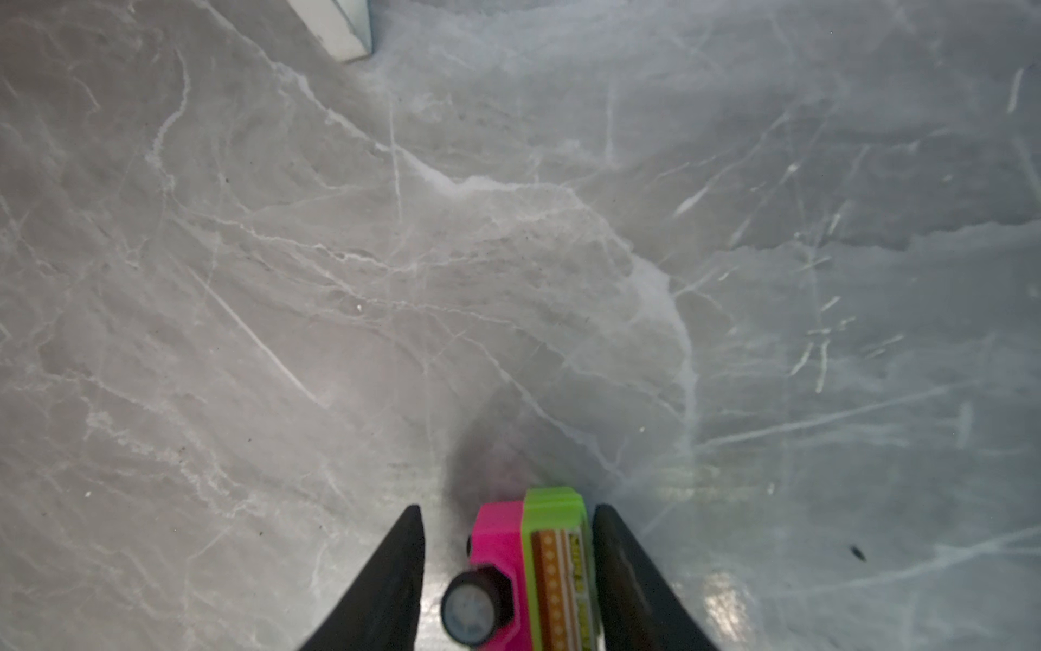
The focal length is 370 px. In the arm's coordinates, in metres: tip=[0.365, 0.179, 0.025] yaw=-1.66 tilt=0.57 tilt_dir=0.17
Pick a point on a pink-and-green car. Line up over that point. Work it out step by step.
Pink-and-green car: at (502, 541)
Where the gripper would land: (503, 522)
Error right in the picture: about 0.001 m
Error up in the picture: about 0.000 m
Picture right, in the arm's axes = (cos(yaw), sin(yaw)) = (cos(-1.66), sin(-1.66)) = (-0.089, -0.996)
Picture up, in the arm's axes = (-sin(yaw), cos(yaw)) = (0.996, -0.089)
Move = error right * picture right + error up * picture up = 0.001 * (-0.089, -0.996) + 0.000 * (0.996, -0.089) = (0.000, -0.001) m
New position = tip + move = (0.365, 0.179) + (0.000, -0.001) = (0.365, 0.178) m
Distance to move = sqrt(0.000^2 + (-0.001)^2) = 0.001 m
Lined up before the move (within 0.02 m)? 0.001 < 0.02, so yes
